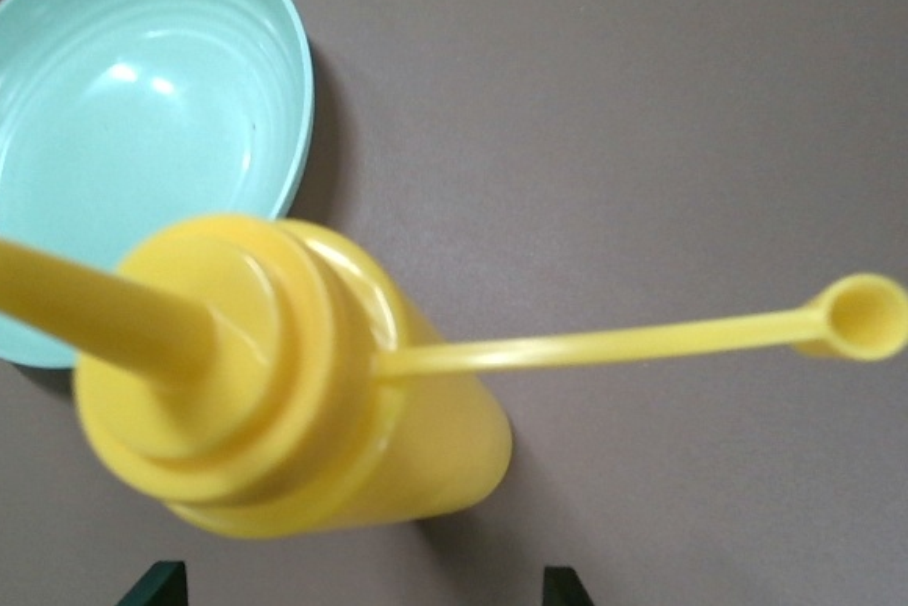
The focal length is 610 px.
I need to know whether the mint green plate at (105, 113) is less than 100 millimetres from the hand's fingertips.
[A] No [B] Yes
A
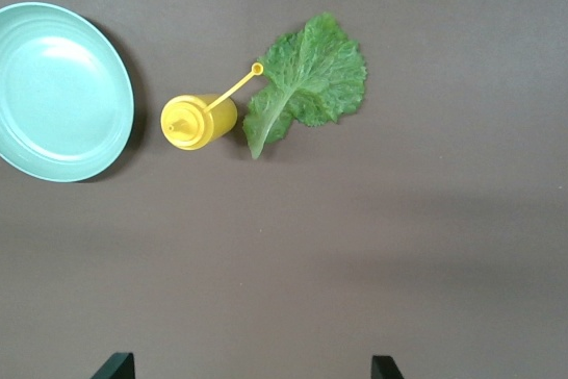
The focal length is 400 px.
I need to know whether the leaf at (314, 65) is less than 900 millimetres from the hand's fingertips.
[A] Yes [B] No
A
